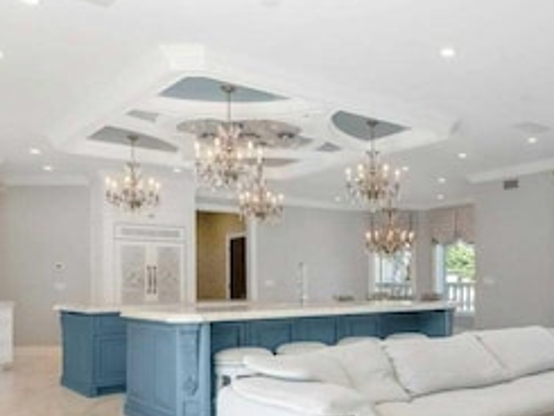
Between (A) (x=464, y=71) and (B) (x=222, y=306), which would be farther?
(B) (x=222, y=306)

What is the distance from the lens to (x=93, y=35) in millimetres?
4692

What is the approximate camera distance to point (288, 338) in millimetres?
5699

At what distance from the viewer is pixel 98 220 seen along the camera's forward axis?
1000 cm

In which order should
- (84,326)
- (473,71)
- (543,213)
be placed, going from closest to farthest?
1. (473,71)
2. (84,326)
3. (543,213)

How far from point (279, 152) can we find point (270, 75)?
276 cm

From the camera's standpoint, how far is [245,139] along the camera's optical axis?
21.4 feet

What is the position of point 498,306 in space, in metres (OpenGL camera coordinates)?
(3.68, -1.63, -8.73)

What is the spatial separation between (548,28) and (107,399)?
546cm

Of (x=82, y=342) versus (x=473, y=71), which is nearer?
(x=473, y=71)

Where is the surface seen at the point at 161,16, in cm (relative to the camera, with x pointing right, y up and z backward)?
(-68, 125, -427)

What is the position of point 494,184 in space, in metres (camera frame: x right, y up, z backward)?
(3.66, 0.41, -8.98)

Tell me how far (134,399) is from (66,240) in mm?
5788

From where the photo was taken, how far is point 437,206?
12.1 meters

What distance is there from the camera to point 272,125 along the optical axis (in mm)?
6363

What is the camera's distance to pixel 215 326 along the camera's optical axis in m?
5.27

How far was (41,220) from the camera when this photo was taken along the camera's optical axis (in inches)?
425

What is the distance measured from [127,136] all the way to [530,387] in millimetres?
5514

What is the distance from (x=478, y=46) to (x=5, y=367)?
7616 millimetres

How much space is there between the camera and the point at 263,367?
10.6ft

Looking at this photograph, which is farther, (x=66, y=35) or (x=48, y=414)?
(x=48, y=414)

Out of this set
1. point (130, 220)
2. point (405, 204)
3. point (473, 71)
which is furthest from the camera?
point (405, 204)

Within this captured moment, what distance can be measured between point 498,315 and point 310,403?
708 cm
